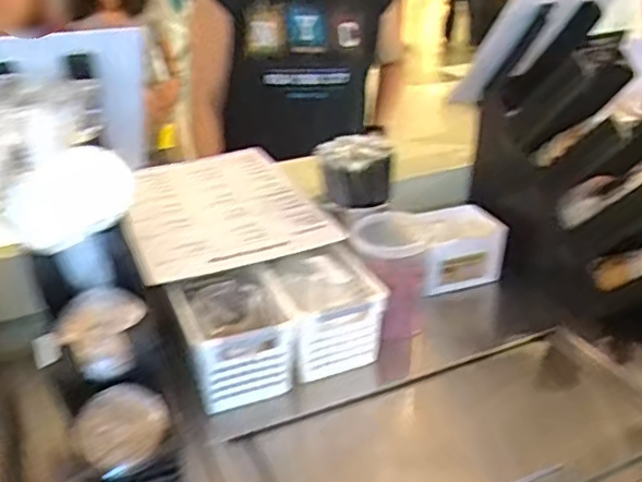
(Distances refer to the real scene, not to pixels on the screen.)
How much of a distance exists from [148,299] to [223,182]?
0.394 m

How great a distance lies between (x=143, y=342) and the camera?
2.131 feet

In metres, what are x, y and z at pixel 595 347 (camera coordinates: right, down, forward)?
(0.412, 0.159, 0.969)

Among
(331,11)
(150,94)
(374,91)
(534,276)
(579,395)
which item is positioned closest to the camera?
(579,395)

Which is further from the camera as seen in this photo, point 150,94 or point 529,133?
point 150,94

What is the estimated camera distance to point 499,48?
3.488 feet

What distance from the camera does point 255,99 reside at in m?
1.466

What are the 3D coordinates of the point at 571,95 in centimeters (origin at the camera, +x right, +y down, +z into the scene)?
(37.7, -21.9, 97.2)

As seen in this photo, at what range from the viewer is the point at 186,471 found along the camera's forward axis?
2.553ft

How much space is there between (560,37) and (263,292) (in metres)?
0.626

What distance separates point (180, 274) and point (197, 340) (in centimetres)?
15.4

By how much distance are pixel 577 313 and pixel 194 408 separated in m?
0.647

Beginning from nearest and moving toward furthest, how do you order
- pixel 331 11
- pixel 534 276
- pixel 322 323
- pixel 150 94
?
pixel 322 323 < pixel 534 276 < pixel 331 11 < pixel 150 94

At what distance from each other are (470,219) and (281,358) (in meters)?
0.487

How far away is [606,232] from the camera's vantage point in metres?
1.260

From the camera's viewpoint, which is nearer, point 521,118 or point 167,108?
point 521,118

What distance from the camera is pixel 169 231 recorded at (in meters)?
1.016

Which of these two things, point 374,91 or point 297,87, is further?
point 374,91

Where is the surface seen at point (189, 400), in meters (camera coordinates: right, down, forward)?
(-0.166, 0.201, 0.814)

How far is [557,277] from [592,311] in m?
0.076

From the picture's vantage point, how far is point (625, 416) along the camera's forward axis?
96.4 cm

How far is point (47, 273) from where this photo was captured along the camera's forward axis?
2.280 feet

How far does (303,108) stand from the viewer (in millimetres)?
1483
